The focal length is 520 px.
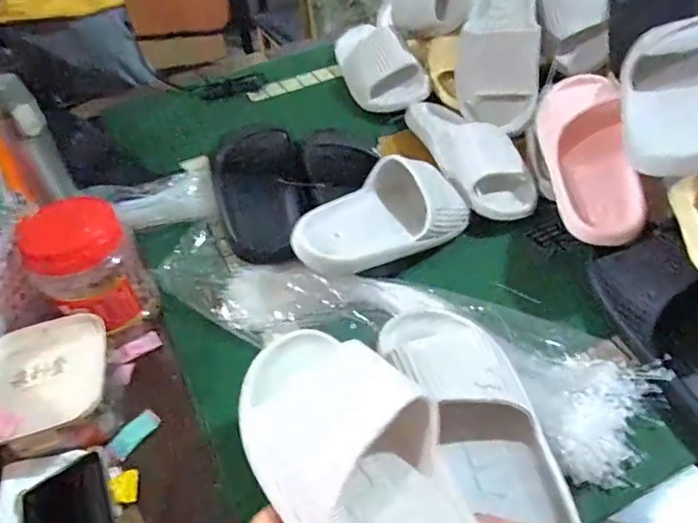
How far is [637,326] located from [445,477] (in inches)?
10.71

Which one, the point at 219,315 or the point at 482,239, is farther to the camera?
the point at 482,239

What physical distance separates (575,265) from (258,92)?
22.81 inches

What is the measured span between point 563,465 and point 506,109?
1.627ft

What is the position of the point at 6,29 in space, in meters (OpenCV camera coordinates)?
(-0.501, -0.339, 0.766)

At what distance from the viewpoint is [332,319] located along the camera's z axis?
536mm

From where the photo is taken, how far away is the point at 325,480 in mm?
310

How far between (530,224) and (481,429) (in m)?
0.24

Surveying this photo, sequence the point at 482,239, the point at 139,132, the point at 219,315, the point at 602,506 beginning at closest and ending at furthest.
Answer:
1. the point at 602,506
2. the point at 219,315
3. the point at 482,239
4. the point at 139,132

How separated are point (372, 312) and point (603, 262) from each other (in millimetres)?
245

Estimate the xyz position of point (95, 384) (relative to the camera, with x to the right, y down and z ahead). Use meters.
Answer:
(-0.218, 0.106, 0.452)

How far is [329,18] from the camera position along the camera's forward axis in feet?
4.41

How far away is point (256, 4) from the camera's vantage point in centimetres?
222.3

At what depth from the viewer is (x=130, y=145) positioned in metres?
0.75

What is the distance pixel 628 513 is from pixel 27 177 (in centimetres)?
60.7

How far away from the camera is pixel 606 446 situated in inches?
16.44

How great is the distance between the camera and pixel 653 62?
62.2 centimetres

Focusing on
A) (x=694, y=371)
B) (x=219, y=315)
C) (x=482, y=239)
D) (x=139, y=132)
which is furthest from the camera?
(x=139, y=132)

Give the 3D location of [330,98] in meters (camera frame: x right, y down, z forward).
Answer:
(-0.030, -0.267, 0.857)

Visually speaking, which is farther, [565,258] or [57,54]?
[57,54]

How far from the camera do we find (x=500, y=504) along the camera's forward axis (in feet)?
1.28

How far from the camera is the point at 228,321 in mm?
534

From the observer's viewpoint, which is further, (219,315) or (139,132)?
(139,132)
